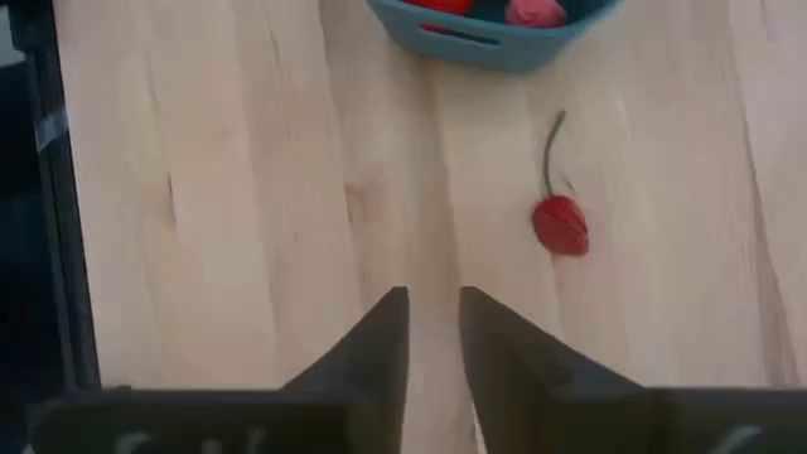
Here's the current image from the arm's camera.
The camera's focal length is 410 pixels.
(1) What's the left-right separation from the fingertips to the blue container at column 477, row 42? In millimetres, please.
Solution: 19 mm right
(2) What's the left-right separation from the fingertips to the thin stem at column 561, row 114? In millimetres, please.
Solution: 65 mm right
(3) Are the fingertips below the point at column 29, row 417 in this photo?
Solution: no
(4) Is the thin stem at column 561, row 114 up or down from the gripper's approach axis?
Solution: up
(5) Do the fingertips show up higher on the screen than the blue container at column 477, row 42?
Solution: no
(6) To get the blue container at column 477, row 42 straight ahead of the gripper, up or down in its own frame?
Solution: up
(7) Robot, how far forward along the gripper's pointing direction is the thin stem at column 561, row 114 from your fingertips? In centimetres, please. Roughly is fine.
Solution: 10 cm
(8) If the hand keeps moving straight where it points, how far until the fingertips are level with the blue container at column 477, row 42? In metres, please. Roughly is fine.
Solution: 0.08 m
